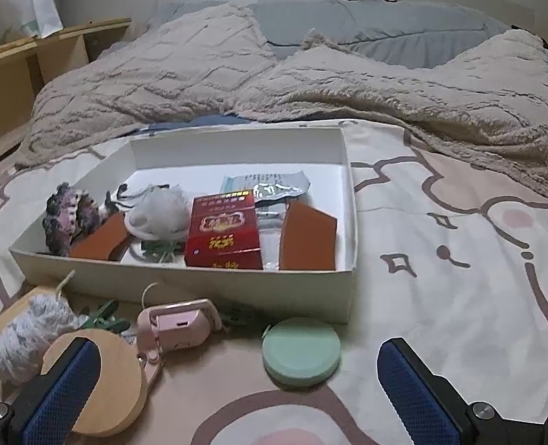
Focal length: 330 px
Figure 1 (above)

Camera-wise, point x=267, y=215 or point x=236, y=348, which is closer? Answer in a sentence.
Between point x=267, y=215 and point x=236, y=348, the one more in the foreground is point x=236, y=348.

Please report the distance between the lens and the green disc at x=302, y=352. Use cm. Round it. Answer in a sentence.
Seen from the camera, the green disc at x=302, y=352 lies at a depth of 19 cm.

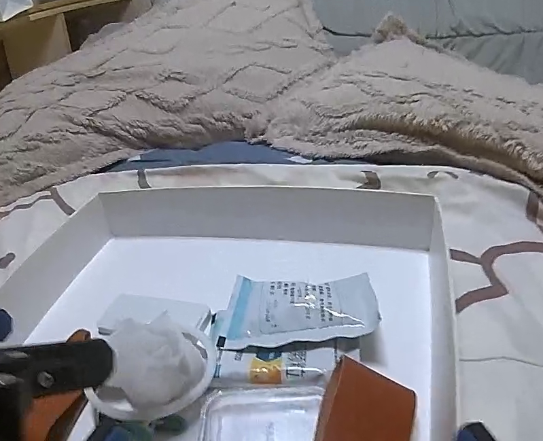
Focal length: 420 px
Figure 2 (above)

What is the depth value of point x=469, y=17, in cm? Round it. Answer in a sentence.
The range from the camera to point x=469, y=17 is 68 cm.

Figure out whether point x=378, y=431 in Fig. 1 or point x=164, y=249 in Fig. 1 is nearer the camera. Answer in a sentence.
The nearer to the camera, of point x=164, y=249 in Fig. 1 and point x=378, y=431 in Fig. 1, is point x=378, y=431 in Fig. 1.

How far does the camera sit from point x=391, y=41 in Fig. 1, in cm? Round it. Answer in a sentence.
In camera coordinates, point x=391, y=41 in Fig. 1 has a depth of 77 cm.

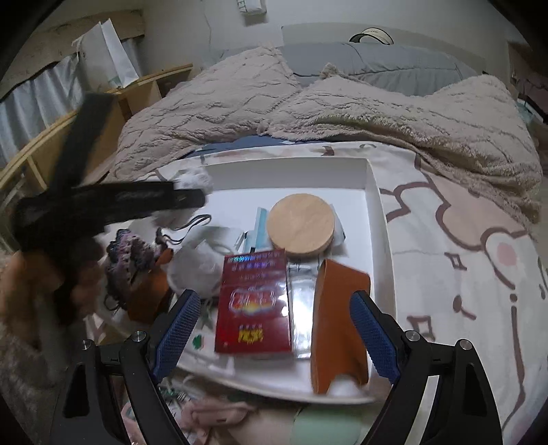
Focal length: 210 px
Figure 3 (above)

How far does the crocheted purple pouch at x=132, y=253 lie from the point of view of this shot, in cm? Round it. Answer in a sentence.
The crocheted purple pouch at x=132, y=253 appears at a camera distance of 22 cm.

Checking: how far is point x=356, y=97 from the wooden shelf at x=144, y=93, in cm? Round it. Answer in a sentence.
The distance separating point x=356, y=97 and the wooden shelf at x=144, y=93 is roughly 99 cm.

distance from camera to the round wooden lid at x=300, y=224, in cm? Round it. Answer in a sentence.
In this image, the depth of the round wooden lid at x=300, y=224 is roughly 20 cm.

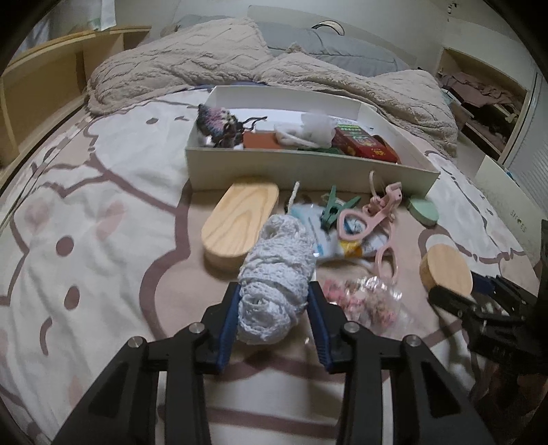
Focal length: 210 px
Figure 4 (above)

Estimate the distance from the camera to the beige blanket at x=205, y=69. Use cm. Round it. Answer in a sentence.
The beige blanket at x=205, y=69 has a depth from the camera of 46 cm.

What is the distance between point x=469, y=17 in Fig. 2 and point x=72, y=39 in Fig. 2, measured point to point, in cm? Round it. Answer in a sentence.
Measured point to point, point x=469, y=17 in Fig. 2 and point x=72, y=39 in Fig. 2 are 96 cm apart.

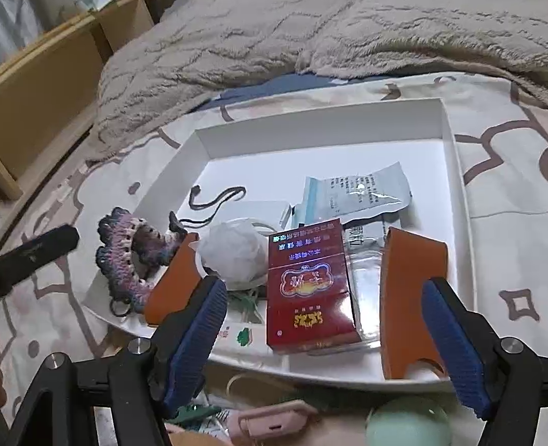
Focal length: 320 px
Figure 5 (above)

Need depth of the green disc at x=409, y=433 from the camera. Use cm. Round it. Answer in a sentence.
The distance from the camera to the green disc at x=409, y=433 is 14 cm.

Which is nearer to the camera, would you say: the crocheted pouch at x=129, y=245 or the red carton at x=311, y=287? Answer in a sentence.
Between the red carton at x=311, y=287 and the crocheted pouch at x=129, y=245, the nearer to the camera turns out to be the red carton.

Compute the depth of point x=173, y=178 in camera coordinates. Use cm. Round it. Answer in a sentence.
The estimated depth of point x=173, y=178 from the camera is 38 cm.

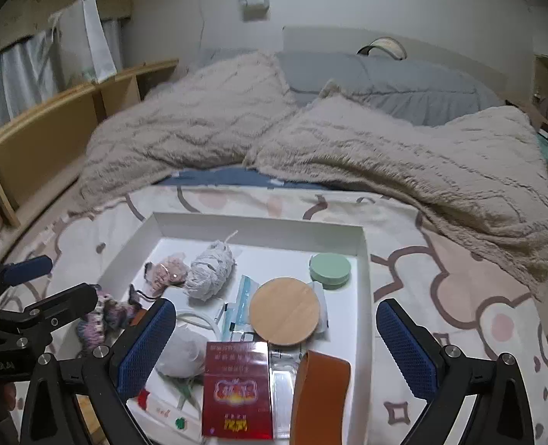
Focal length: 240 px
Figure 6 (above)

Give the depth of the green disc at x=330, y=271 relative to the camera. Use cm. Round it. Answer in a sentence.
The distance between the camera and the green disc at x=330, y=271 comes out to 27 cm.

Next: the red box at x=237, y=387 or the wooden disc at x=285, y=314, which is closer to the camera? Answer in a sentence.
Out of the red box at x=237, y=387 and the wooden disc at x=285, y=314, closest to the camera is the red box.

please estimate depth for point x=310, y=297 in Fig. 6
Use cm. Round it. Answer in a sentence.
The camera sees point x=310, y=297 in Fig. 6 at a depth of 21 cm.

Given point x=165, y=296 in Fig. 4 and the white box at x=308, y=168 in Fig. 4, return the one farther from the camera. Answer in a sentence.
Measured from the camera, the farther of point x=165, y=296 in Fig. 4 and the white box at x=308, y=168 in Fig. 4 is the white box at x=308, y=168 in Fig. 4.

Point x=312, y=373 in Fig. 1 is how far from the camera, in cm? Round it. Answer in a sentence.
The depth of point x=312, y=373 in Fig. 1 is 18 cm.

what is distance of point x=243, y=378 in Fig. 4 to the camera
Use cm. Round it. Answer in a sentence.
As far as I can tell, point x=243, y=378 in Fig. 4 is 10 cm from the camera.

